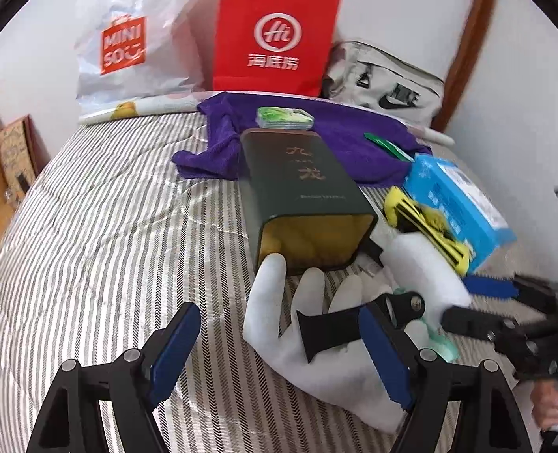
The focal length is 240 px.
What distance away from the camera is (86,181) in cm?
22.1

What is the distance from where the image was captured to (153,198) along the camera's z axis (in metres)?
0.216

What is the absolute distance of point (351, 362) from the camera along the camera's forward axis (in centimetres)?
11.6

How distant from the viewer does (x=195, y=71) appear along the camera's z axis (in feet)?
1.218

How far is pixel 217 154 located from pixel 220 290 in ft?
0.442

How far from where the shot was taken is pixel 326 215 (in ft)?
0.457

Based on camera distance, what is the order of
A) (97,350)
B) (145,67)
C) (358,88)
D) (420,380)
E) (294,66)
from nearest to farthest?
(420,380), (97,350), (145,67), (294,66), (358,88)

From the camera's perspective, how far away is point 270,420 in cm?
10.6

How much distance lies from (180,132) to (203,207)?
0.177m

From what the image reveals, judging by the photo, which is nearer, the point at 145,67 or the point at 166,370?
the point at 166,370

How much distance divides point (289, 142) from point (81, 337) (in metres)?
0.222

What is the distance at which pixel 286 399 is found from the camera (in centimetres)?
11.6

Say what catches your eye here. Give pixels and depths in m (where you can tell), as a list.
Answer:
- red paper bag (276, 39): 0.359 m
- small green tissue packet (284, 118): 0.320 m
- white plastic bag (126, 47)
- dark green tin (304, 189): 0.151 m
- purple towel (343, 133): 0.382 m
- white glove (263, 322): 0.139 m

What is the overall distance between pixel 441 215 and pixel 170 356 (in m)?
0.241

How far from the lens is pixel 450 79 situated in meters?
0.538

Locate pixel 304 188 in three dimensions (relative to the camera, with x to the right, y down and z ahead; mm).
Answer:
(16, -24, 151)

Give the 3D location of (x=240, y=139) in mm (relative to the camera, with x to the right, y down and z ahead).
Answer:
(-35, -79, 210)

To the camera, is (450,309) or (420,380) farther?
(450,309)
